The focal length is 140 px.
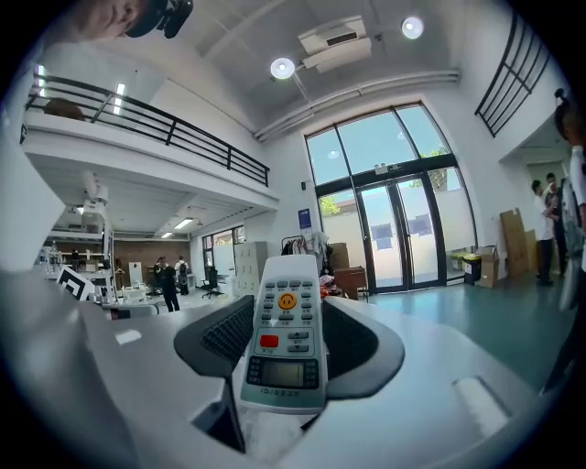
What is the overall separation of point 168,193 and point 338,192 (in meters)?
3.604

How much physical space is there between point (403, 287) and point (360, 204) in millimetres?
1950

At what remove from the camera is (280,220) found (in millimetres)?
3483

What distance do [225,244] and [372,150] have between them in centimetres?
537.2

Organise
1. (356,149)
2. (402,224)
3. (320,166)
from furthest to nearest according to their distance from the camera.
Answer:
(320,166) → (356,149) → (402,224)

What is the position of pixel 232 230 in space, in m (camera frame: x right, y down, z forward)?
(-2.113, -0.043, 4.753)

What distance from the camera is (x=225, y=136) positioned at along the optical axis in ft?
8.692

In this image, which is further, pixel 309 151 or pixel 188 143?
pixel 309 151

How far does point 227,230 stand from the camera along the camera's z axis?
4.876 meters

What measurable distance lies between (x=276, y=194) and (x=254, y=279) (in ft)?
7.280

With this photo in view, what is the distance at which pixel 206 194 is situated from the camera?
2.056 meters

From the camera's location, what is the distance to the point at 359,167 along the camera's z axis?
9.114 ft

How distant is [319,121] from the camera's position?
2989 millimetres

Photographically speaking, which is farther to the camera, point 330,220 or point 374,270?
point 330,220

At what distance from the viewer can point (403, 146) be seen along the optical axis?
2256 millimetres

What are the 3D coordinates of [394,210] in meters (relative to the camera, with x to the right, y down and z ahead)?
(2.101, -0.435, 2.426)

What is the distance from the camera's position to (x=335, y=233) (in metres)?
3.039
